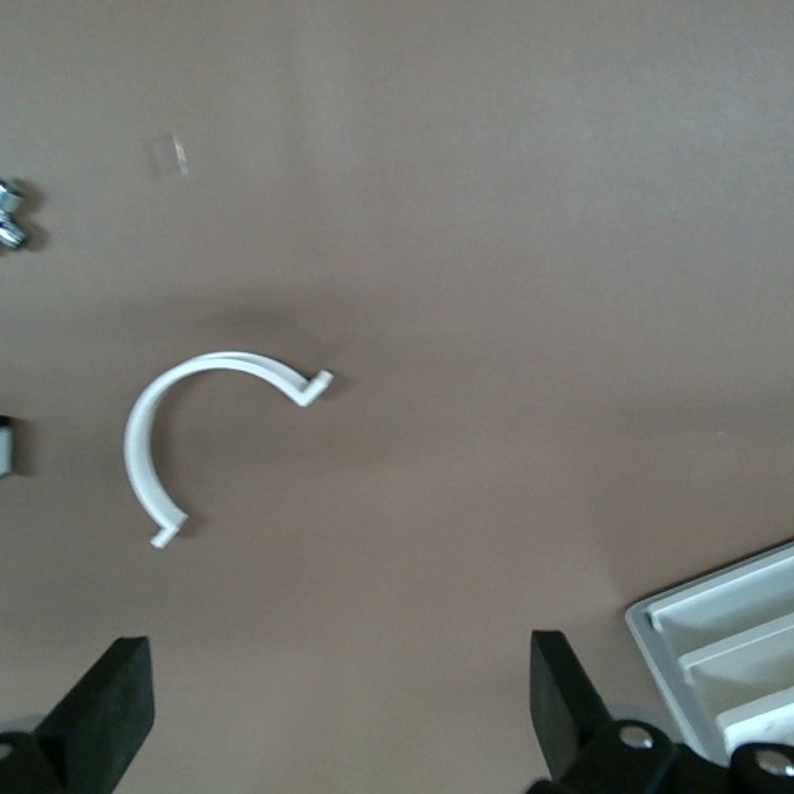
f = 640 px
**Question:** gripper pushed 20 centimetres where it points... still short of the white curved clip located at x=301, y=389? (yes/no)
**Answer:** Yes.

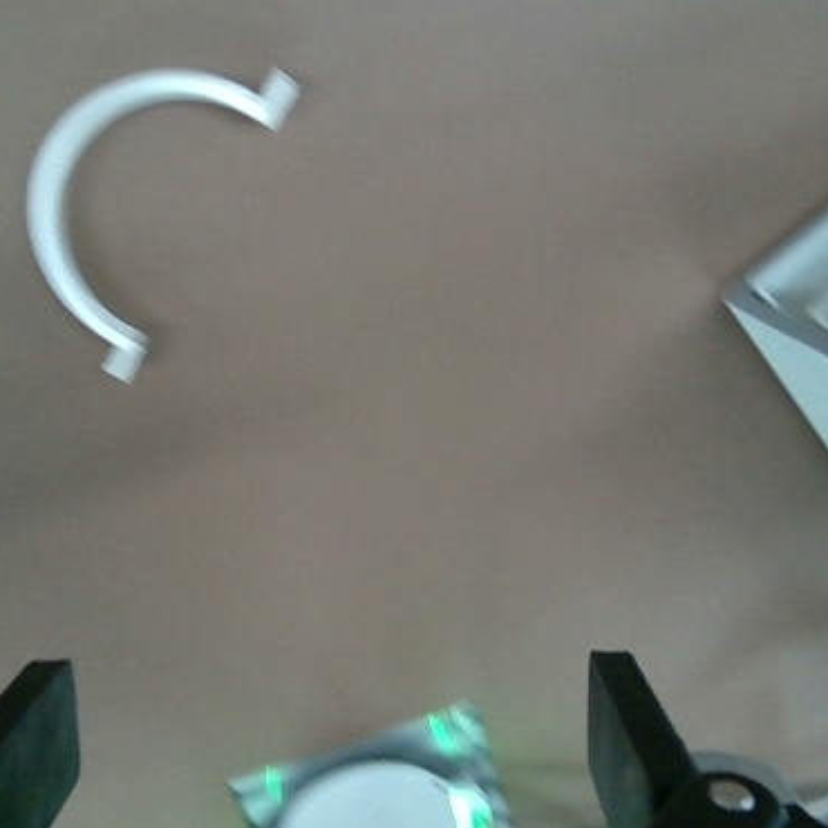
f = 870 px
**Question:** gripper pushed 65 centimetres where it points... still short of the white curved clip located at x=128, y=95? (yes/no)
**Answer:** No.

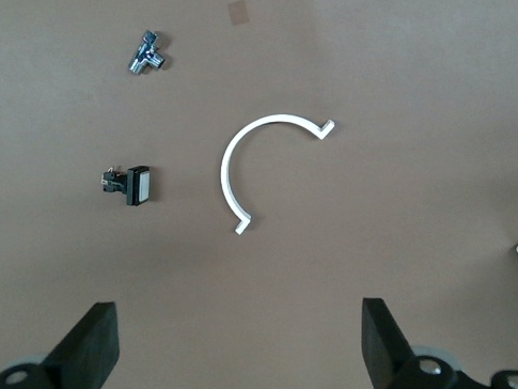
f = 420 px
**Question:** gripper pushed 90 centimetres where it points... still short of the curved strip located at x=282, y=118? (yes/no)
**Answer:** No.

